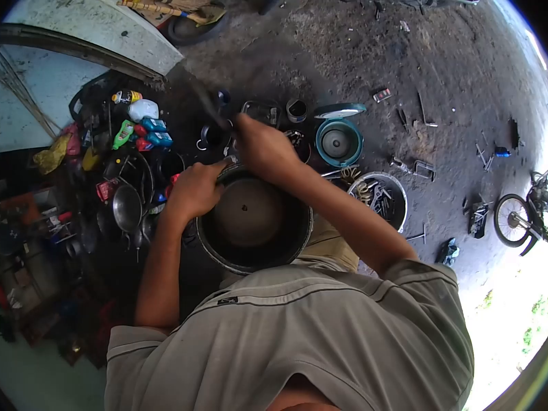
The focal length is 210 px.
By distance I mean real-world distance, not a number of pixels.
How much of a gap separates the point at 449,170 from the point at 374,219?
1.490m

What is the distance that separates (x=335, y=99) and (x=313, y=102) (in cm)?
14.8

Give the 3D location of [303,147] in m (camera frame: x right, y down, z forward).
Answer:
(0.183, -0.352, 1.237)

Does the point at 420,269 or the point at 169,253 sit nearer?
the point at 420,269

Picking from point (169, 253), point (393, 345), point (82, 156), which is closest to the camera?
point (393, 345)

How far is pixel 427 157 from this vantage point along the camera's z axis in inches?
47.61

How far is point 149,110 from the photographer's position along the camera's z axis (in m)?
1.203

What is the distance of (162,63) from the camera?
1.063m

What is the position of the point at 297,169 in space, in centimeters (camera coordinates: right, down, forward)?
(3.8, -5.9, 33.7)

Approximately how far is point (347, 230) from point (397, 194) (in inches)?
44.89

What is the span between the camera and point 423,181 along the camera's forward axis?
1236 millimetres

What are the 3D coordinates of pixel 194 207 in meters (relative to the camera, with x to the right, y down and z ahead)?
(-0.134, 0.002, 0.335)

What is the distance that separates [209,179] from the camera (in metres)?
0.349

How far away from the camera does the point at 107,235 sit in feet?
4.816

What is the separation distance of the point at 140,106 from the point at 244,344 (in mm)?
1504

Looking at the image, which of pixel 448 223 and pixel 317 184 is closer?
pixel 317 184

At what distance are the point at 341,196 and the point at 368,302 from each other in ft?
0.582

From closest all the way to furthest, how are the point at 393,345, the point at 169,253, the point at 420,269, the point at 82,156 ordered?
the point at 393,345 → the point at 420,269 → the point at 169,253 → the point at 82,156

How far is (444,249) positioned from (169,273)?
6.233ft

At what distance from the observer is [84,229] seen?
1425 millimetres

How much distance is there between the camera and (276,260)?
473mm

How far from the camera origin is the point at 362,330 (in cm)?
18.1
